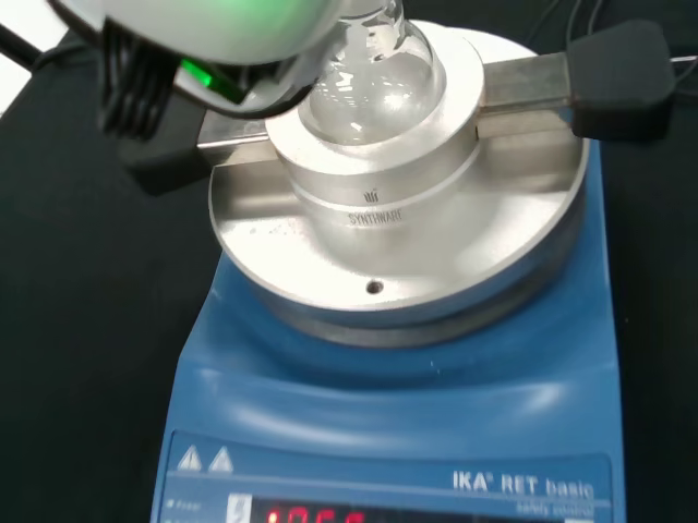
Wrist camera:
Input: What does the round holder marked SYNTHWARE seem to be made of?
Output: It seems to be made of shiny, silver-coloured metal.
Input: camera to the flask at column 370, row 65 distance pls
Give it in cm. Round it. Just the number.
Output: 22
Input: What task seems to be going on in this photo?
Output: A robot or hand-held gripper seems to be working with lab glassware set up on a hotplate stirrer.
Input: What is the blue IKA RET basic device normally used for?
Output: It is normally used for heating and stirring liquids in a laboratory.
